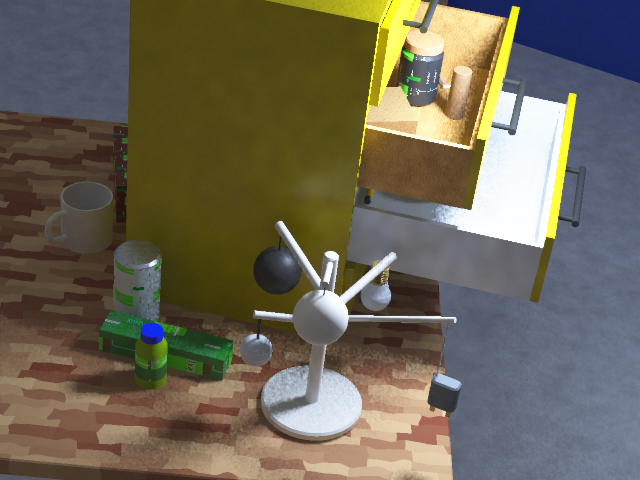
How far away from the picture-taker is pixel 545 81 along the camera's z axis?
15.026 ft

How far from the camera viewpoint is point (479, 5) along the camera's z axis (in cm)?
479.2

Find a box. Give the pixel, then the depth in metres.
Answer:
(179, 341), 1.811 metres

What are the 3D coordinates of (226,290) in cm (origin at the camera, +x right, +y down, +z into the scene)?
(-13.6, 7.3, 189.4)

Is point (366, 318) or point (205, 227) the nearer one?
point (366, 318)

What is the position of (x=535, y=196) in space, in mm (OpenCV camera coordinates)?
(333, -67, 2012)

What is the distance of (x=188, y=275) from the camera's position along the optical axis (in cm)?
189.5

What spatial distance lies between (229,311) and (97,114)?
2.313 meters

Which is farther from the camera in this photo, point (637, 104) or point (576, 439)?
point (637, 104)

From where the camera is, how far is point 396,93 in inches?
73.65

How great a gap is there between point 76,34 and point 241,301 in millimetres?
2822

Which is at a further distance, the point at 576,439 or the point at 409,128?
the point at 576,439

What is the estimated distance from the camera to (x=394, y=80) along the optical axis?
200.1 cm

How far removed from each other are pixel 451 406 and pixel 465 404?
5.127ft

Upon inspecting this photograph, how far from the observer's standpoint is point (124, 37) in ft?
14.841

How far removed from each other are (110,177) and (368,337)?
557 millimetres

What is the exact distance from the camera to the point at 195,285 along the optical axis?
74.90 inches

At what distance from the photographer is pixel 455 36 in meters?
2.041
